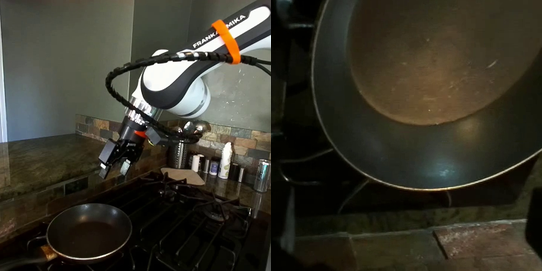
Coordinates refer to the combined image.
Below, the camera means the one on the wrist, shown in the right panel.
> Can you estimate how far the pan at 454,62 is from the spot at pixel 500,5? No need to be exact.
4 centimeters
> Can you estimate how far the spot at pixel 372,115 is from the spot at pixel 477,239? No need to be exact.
24 centimeters
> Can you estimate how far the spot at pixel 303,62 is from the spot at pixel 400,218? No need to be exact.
22 centimeters
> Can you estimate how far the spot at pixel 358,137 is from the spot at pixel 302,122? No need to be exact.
7 centimeters
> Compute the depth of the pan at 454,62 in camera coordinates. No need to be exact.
31 centimeters
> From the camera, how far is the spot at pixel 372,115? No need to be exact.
30 centimeters
